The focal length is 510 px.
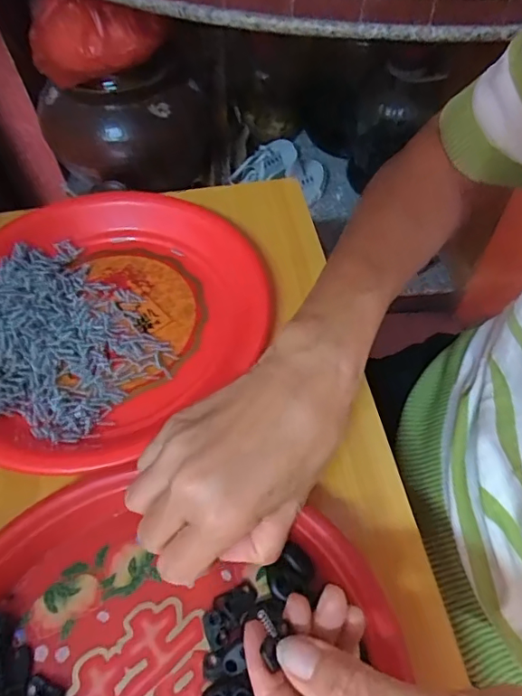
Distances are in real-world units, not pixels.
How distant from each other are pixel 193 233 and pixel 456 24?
1.275 ft

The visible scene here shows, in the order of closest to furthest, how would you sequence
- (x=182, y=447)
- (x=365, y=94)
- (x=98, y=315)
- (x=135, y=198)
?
(x=182, y=447) < (x=98, y=315) < (x=135, y=198) < (x=365, y=94)

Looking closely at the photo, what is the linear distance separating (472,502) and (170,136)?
29.61 inches

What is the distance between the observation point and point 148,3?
566 mm

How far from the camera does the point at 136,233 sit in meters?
0.43

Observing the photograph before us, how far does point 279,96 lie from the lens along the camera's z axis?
1041 mm

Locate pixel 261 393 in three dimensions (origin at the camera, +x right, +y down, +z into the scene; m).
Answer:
(0.001, 0.021, 0.248)

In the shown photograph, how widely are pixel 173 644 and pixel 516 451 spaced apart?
208 millimetres

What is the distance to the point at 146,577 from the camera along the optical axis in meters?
0.30

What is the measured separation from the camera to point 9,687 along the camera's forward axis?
27.1 cm

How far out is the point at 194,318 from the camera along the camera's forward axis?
384mm

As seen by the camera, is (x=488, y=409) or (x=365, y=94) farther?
(x=365, y=94)

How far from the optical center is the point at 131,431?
33.8cm

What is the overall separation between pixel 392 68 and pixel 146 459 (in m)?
0.91

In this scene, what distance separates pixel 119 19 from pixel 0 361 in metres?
0.59

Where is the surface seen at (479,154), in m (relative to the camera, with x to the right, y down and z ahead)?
(0.144, -0.128, 0.317)

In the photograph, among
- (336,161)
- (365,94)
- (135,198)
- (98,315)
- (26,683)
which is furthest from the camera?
(336,161)

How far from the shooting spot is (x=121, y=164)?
2.809 ft

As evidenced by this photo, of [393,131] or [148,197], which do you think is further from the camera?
[393,131]

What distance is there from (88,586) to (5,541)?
50 mm

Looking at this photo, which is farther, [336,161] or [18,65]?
[336,161]

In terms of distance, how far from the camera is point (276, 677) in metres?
0.21

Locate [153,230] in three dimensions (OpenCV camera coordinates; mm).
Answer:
(-89, -100, 426)
